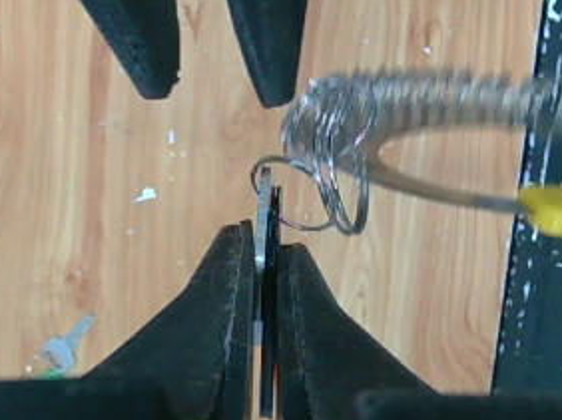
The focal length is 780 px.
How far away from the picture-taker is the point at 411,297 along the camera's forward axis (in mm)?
463

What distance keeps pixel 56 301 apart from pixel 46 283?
1.4 cm

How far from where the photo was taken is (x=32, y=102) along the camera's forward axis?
1.703 feet

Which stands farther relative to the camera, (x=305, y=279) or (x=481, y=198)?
(x=481, y=198)

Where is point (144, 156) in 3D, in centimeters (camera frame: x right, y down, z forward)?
(-8.8, -3.5, 50.1)

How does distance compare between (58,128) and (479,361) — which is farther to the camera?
(58,128)

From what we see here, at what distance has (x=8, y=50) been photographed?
518 millimetres

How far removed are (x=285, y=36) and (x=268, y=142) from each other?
0.32 m

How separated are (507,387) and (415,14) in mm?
219

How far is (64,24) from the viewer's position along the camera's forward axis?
1.646 feet

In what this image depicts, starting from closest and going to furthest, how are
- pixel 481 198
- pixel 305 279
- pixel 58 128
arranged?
pixel 305 279, pixel 481 198, pixel 58 128

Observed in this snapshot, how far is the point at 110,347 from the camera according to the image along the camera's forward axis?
53.4cm

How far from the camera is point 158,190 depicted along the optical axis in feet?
1.65

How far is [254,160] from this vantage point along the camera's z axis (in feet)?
1.57

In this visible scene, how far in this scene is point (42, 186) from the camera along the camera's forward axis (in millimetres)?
528

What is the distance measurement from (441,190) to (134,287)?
21.2cm

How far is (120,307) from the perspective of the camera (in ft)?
1.73

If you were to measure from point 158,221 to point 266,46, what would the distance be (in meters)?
0.37

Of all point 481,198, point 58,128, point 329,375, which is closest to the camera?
point 329,375

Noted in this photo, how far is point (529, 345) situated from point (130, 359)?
0.40 meters

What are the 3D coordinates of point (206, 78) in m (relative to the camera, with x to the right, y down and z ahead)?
(-0.046, -0.082, 0.478)

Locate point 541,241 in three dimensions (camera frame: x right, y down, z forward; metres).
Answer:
(0.143, 0.017, 0.434)
